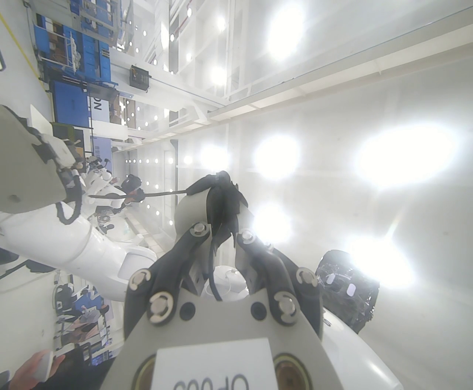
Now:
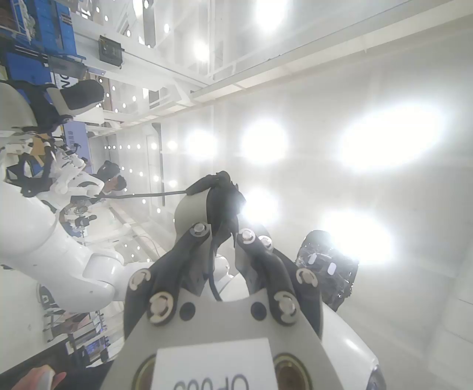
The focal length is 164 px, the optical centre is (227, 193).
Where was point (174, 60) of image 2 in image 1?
[194, 83]
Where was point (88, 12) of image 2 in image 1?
[122, 46]
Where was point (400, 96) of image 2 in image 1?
[418, 115]
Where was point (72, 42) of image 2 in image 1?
[108, 71]
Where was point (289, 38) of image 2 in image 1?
[302, 63]
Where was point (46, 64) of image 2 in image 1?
[84, 90]
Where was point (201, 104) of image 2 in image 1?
[217, 122]
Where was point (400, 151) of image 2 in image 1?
[422, 170]
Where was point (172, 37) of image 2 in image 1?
[193, 65]
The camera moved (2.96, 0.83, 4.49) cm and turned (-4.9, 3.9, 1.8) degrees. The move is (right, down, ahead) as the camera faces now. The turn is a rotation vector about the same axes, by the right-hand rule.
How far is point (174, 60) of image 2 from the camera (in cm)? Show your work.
Same point in image 1: (194, 83)
Lens distortion: small
Without the rotation = (194, 83) rotated by (4.9, -3.9, -1.8) degrees = (176, 61)
Disparity in x = 176 - 174 = 2 px, too small to triangulate
Depth ≈ 495.9 cm
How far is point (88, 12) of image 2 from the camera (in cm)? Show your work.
Same point in image 1: (122, 46)
Lens distortion: small
Without the rotation = (122, 46) rotated by (4.9, -3.9, -1.8) degrees = (89, 14)
Disparity in y = 14 - 12 = 2 px, too small to triangulate
Depth ≈ 377.4 cm
